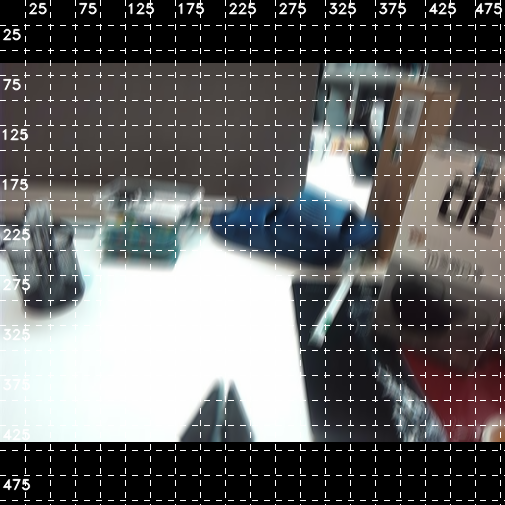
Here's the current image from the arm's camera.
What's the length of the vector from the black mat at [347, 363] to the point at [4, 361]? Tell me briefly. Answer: Roughly 417 mm.
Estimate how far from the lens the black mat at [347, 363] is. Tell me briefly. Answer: 446 mm or so.
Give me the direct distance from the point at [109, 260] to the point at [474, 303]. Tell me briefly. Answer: It comes to 548 mm.
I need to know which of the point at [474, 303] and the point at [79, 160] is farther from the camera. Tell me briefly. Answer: Probably the point at [79, 160].
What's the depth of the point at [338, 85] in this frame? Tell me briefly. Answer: Approximately 3712 mm.
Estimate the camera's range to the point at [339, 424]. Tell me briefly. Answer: Roughly 377 mm.
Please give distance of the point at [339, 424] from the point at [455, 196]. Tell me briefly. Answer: Best guess: 262 mm.
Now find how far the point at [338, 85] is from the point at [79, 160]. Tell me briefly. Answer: Around 3531 mm.
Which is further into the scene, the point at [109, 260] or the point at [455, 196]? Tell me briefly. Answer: Probably the point at [109, 260].
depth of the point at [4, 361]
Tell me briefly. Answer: Estimated at 433 mm.
